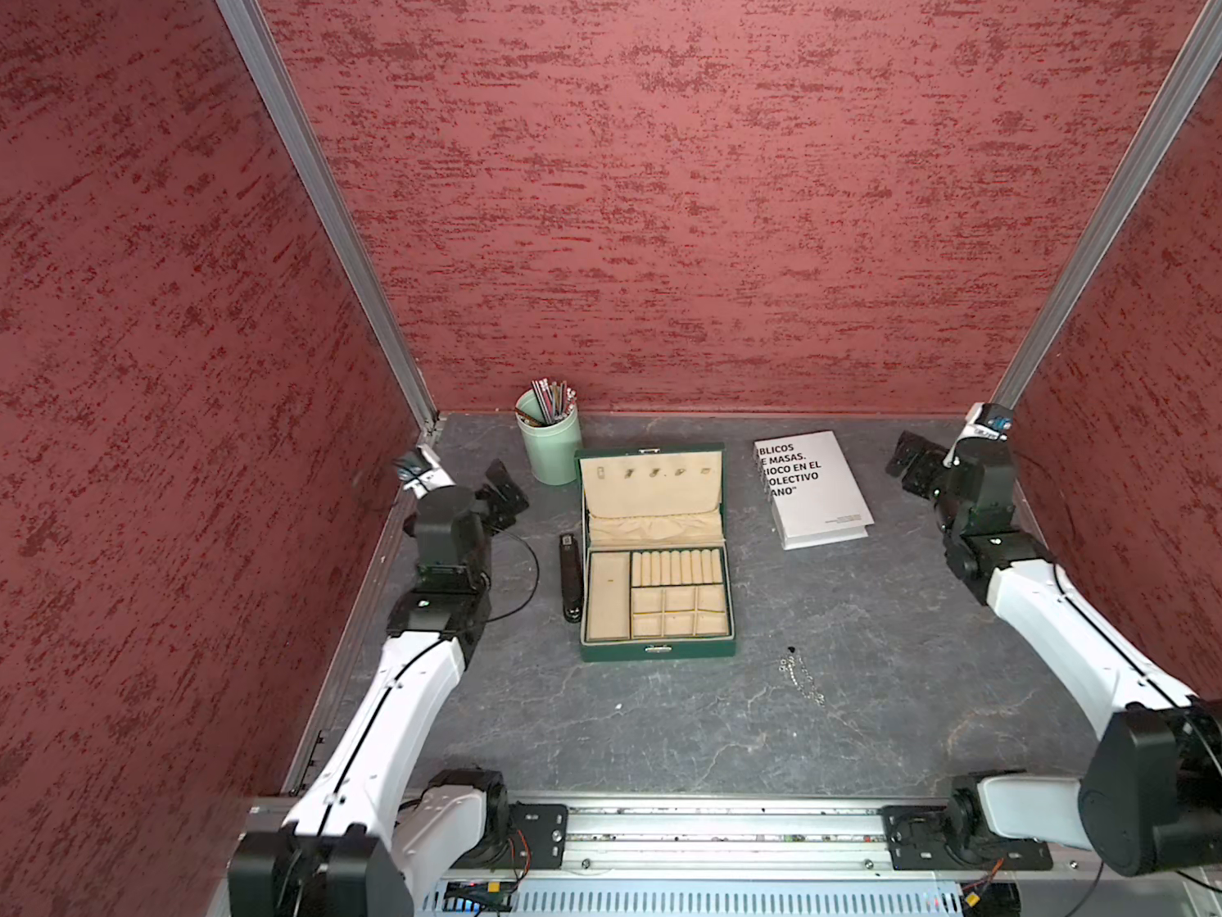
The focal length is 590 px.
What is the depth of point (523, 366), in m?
1.18
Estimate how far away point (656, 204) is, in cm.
91.6
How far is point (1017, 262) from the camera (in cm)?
100.0
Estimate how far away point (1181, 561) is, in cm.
80.8
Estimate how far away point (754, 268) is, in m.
1.01
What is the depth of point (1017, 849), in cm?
74.3
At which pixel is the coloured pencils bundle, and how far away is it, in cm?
(555, 400), 105.7 cm
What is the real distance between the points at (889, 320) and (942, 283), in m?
0.11
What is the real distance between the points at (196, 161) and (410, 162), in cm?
26.7
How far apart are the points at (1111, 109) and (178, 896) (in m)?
1.53
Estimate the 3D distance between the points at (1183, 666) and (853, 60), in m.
0.92
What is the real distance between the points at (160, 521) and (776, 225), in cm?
88.9
